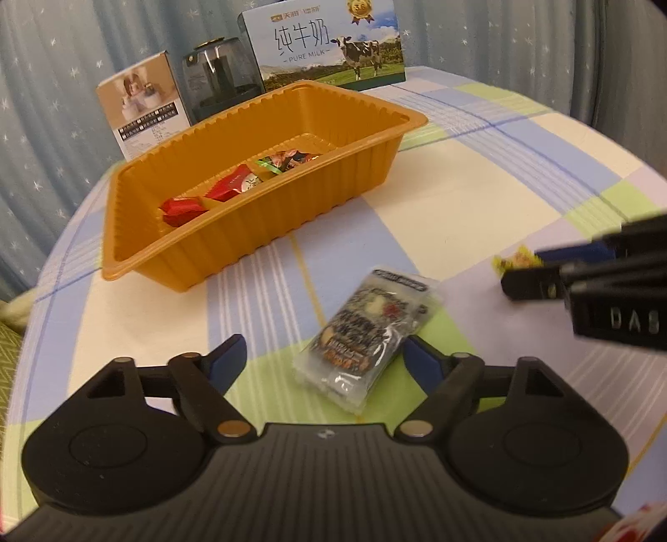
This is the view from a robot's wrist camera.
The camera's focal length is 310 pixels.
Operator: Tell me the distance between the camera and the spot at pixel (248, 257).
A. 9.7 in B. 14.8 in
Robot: A
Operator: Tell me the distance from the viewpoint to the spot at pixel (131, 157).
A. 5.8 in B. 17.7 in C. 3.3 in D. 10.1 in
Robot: B
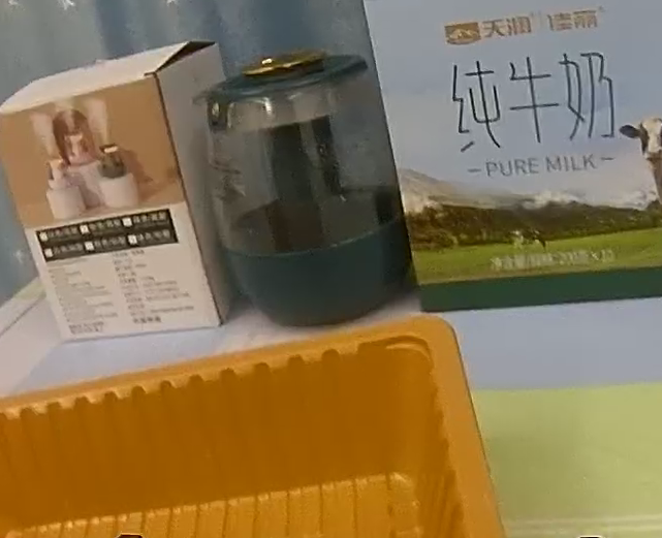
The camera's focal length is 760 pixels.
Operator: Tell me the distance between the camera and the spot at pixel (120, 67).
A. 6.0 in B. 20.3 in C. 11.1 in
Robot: B
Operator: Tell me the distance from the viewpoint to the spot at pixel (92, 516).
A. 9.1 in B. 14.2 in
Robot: B
